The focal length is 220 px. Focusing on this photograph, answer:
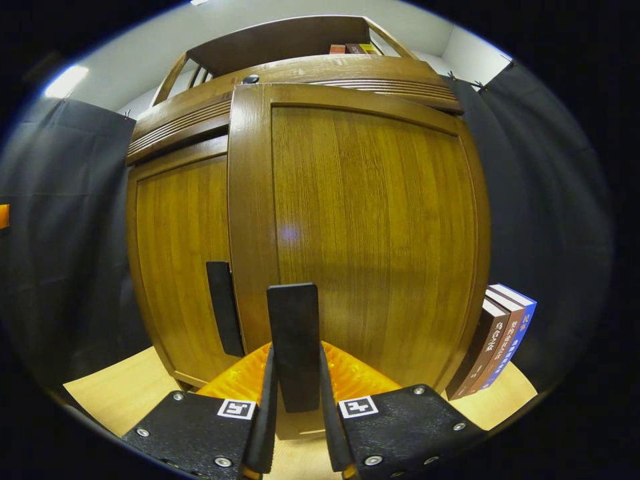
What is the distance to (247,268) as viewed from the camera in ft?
0.48

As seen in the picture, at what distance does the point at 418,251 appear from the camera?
17.0cm

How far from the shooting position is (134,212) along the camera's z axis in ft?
0.85

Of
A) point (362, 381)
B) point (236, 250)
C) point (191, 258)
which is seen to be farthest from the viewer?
point (191, 258)

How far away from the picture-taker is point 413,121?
16.0 centimetres

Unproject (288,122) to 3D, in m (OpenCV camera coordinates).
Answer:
(-0.022, -0.110, 0.149)

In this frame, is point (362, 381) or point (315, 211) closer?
point (362, 381)

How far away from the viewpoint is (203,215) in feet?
0.82

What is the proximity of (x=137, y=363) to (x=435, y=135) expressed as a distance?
0.95 meters

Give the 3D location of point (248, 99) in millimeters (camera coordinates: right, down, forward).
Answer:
(-56, -141, 140)

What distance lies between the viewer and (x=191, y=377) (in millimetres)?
298

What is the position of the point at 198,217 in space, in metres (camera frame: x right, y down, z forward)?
(-0.162, -0.036, 0.252)

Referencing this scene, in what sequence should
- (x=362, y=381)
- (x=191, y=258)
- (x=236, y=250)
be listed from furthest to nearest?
(x=191, y=258) > (x=236, y=250) > (x=362, y=381)

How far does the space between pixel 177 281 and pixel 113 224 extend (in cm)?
79.4

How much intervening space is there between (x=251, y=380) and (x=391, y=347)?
5.70 inches

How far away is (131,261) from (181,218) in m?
0.15

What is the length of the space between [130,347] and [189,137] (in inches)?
48.89

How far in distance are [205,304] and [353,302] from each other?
220mm

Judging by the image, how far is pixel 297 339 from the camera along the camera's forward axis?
11.4cm

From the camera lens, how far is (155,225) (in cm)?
25.9

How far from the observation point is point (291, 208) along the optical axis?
0.15 meters

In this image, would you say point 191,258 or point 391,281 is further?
point 191,258

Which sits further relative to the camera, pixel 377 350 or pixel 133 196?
pixel 133 196
